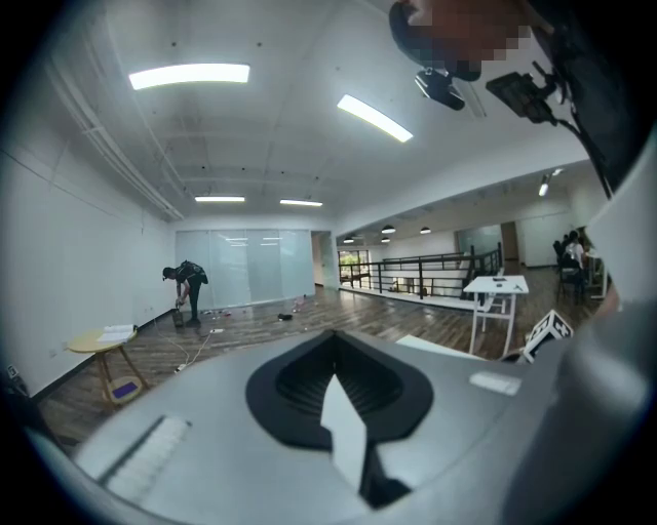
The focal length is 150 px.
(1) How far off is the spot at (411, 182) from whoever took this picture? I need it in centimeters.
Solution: About 279.2 centimeters
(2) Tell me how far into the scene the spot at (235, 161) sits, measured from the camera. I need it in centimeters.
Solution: About 275.1 centimeters
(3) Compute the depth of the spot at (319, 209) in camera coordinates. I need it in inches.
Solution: About 203.3 inches
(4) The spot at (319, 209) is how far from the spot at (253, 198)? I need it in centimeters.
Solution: About 216.8 centimeters
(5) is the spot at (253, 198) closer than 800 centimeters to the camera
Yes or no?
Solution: Yes
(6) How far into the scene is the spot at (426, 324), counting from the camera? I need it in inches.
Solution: About 78.8 inches
